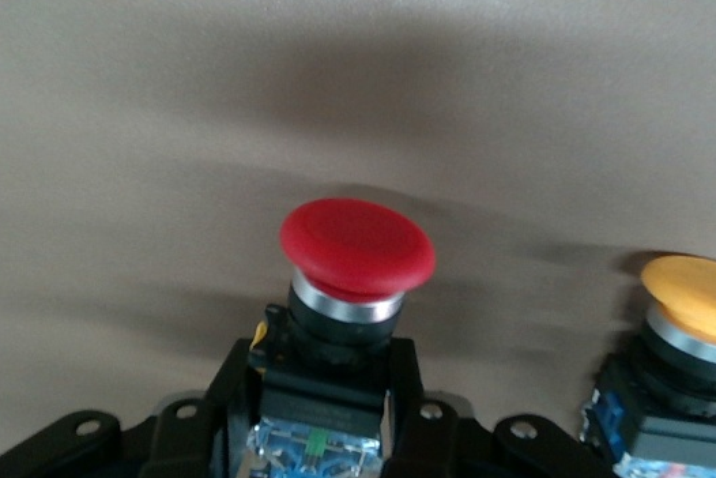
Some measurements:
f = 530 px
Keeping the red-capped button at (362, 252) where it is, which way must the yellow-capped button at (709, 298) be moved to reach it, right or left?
Left
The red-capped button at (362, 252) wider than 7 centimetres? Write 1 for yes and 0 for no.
0
